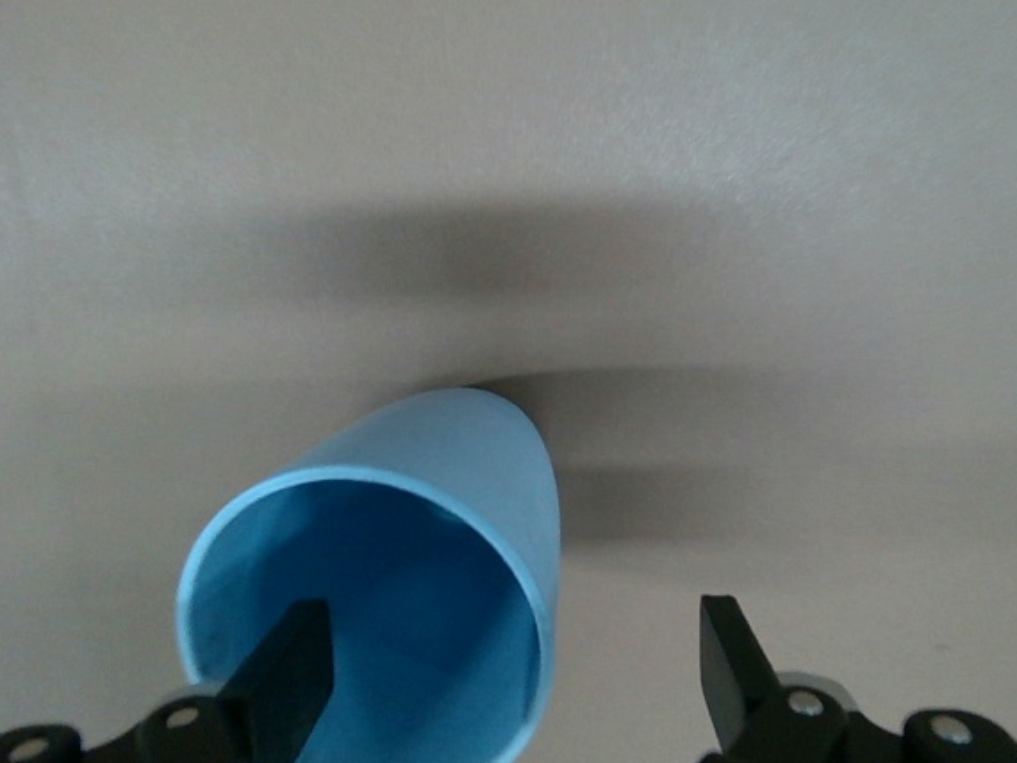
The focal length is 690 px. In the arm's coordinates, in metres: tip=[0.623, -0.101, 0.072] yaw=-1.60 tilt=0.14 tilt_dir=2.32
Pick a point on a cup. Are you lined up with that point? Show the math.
Cup: at (420, 521)
Spot straight below the gripper: (551, 483)
Offset right in the picture ≈ -0.044 m
Offset up in the picture ≈ -0.010 m
Picture right, in the arm's axes = (cos(yaw), sin(yaw)) = (cos(-1.60), sin(-1.60)) = (-0.029, -1.000)
Picture up, in the arm's axes = (-sin(yaw), cos(yaw)) = (1.000, -0.029)
Move = offset right × picture right + offset up × picture up = -0.044 × (-0.029, -1.000) + (-0.010) × (1.000, -0.029) = (-0.009, 0.044) m
Target = tip + move = (0.623, -0.101) + (-0.009, 0.044) = (0.614, -0.057) m
Length of the move = √((-0.009)² + 0.044²) = 0.045 m
Lined up (within 0.02 m)? 0.045 ≥ 0.02, so no
